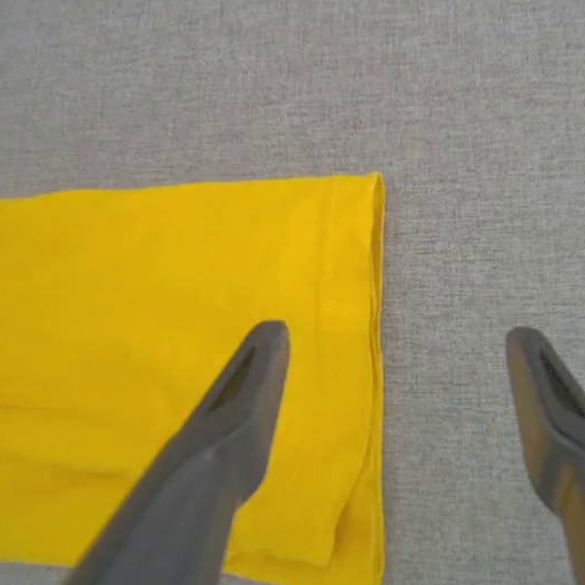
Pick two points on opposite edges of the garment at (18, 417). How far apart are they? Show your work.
Physical size ~ 13.1 cm
Endpoints: (18, 199), (18, 560)
Size in the image = 560 - 199 = 361 px
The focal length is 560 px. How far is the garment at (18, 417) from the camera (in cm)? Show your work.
Distance = focal length * physical size / size in the image = 560 * 13.1 / 361 = 20.3 cm
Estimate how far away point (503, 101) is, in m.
0.185
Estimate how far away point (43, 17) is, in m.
0.225
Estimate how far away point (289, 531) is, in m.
0.166
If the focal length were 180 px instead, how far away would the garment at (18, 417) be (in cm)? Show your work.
Distance = focal length * physical size / size in the image = 180 * 13.1 / 361 = 6.5 cm
